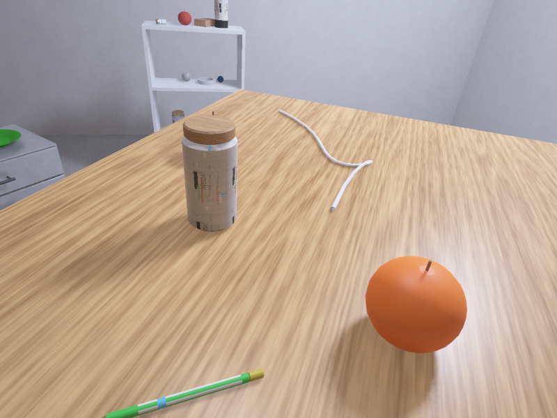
<question>Distance from the jar seen at x=210, y=171 to point x=16, y=371 in inches?</question>
<answer>approximately 9.5 inches</answer>
<question>Nearer to camera: the jar seen at x=210, y=171, or point x=233, y=110?</question>
<answer>the jar seen at x=210, y=171</answer>
<question>Estimate the camera's range to point x=208, y=173. [inches]</question>
<answer>approximately 15.3 inches</answer>
<question>Guess how far point x=16, y=371 is from the lens. [inches]</question>
<answer>approximately 10.7 inches</answer>
<question>Tell me the distance from the viewpoint to point x=549, y=348. [inches]</question>
<answer>approximately 12.9 inches</answer>
<question>Camera distance of point x=237, y=382 in inches?</question>
<answer>approximately 10.7 inches</answer>
<question>Depth estimate for point x=541, y=329, please. [inches]</question>
<answer>approximately 13.6 inches</answer>
